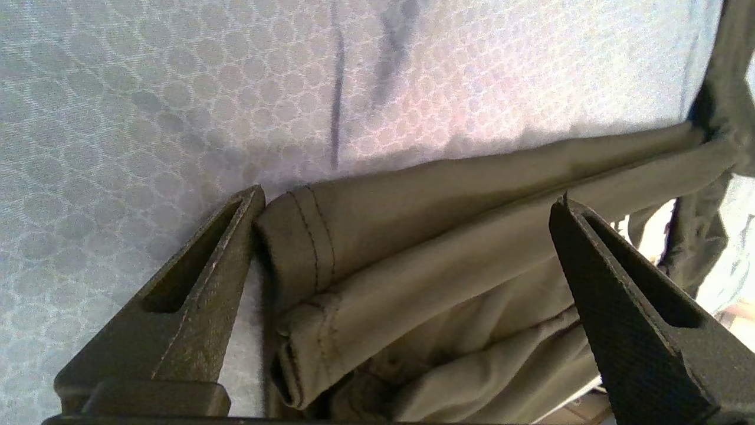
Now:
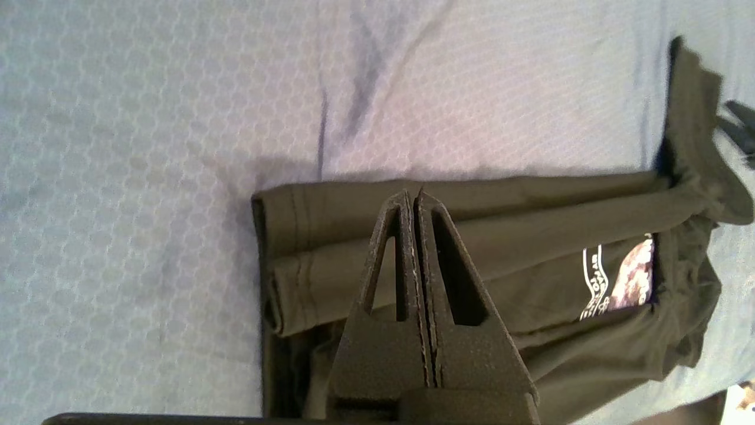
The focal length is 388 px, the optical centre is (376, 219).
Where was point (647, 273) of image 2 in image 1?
[666, 234]
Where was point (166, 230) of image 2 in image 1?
[111, 270]
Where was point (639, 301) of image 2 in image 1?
[654, 264]
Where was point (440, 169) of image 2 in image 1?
[482, 139]
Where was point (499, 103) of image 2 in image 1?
[553, 46]
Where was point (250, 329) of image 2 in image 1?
[248, 377]
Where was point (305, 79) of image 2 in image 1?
[312, 16]
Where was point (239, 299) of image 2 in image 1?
[232, 344]
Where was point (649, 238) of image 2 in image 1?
[673, 198]
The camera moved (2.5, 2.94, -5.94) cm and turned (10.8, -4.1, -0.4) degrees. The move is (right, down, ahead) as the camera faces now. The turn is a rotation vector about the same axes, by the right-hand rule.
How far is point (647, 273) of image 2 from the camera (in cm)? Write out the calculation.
Same point in image 1: (666, 234)
Lens distortion: small
Without the rotation = (666, 234) rotated by (-10.8, 4.1, 0.4) degrees = (720, 314)
Shift in x = 720 − 647 = 73 px
Pixels from centre = 720 − 376 = 344 px
Depth = (focal length × move right − pixels from centre × move ahead) / shift = (388 × 2.5 − 344 × (-5.94)) / 73 = (970 − (-2043.36)) / 73 = 3013.36 / 73 = 41.3 cm
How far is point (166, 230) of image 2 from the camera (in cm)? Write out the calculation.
Same point in image 1: (111, 270)
Lens distortion: small
Without the rotation = (111, 270) rotated by (-10.8, 4.1, 0.4) degrees = (139, 341)
Shift in y = 341 − 230 = 111 px
Pixels from centre = 341 − 219 = 122 px
Depth = (focal length × move down − pixels from centre × move ahead) / shift = (388 × 2.94 − 122 × (-5.94)) / 111 = (1140.72 − (-724.68)) / 111 = 1865.4 / 111 = 16.8 cm
